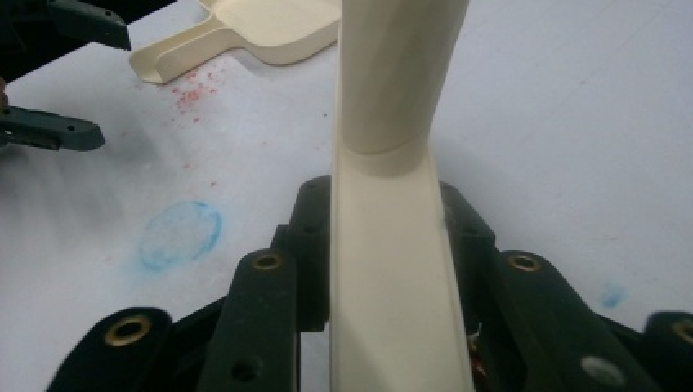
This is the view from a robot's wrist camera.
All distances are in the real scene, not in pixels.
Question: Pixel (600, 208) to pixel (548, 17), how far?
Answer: About 171 millimetres.

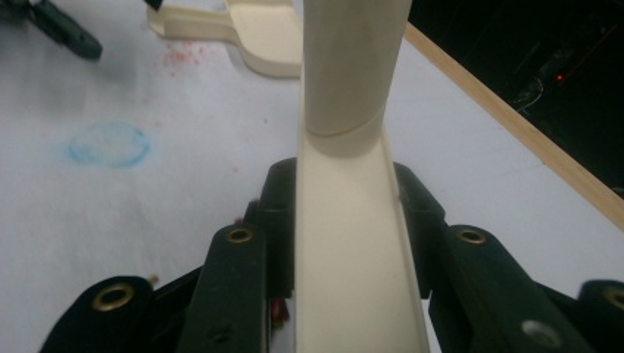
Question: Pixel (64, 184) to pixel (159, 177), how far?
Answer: About 53 millimetres.

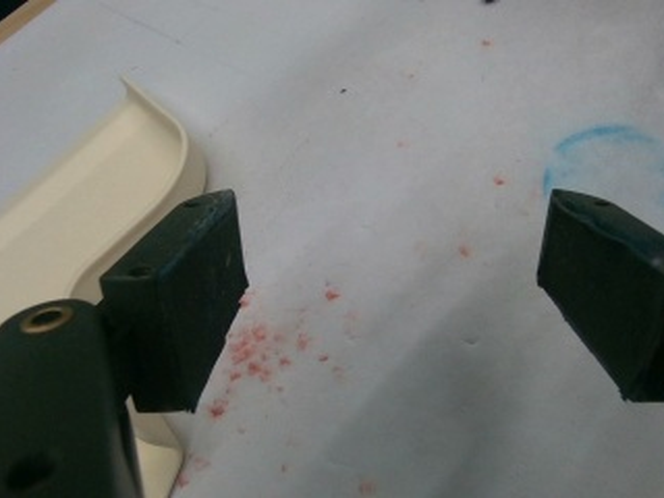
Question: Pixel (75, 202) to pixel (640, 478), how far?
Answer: About 237 millimetres.

